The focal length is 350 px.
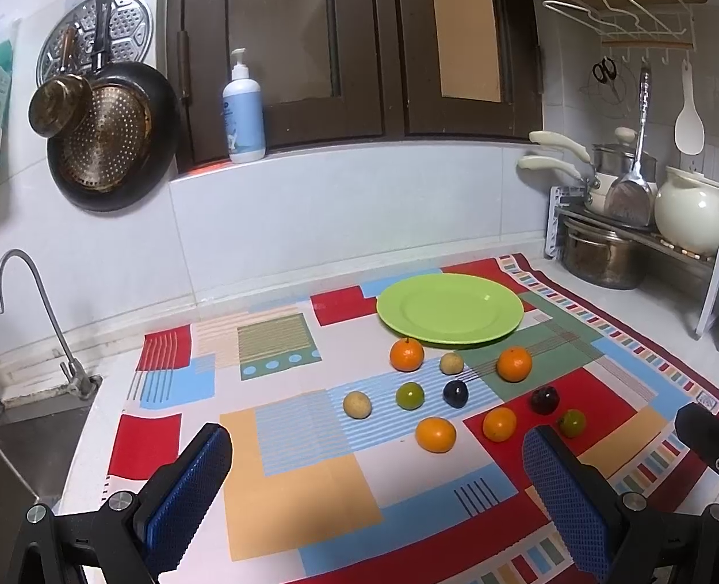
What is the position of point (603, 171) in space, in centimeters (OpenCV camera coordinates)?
(46.3, -24.8, 53.7)

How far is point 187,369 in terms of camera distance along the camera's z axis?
442 mm

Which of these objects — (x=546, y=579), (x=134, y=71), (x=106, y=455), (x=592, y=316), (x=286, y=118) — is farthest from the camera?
(x=286, y=118)

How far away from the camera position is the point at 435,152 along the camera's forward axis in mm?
570

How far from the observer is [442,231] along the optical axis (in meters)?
0.635

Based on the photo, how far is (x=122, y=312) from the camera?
49.6 centimetres

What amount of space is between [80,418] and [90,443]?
0.248 feet

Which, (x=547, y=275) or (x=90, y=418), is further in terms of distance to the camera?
(x=547, y=275)

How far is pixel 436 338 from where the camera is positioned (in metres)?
0.432

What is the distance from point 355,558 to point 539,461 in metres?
0.192

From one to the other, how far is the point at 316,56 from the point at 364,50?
84mm

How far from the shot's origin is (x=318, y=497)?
10.06 inches

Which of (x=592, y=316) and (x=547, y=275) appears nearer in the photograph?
(x=592, y=316)

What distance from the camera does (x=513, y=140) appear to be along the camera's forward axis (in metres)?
0.675

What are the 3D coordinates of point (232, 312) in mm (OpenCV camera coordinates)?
(-207, 30, 547)

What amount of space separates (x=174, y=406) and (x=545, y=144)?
0.731m

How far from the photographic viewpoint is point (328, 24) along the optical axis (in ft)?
1.626

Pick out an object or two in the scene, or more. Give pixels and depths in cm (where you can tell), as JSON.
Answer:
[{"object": "back wall", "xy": [137, 247], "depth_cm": 47.3}, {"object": "empty green plate", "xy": [449, 308], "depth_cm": 52.4}, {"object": "patchwork cloth", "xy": [302, 487], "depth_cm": 26.7}, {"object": "tap", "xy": [48, 305]}]
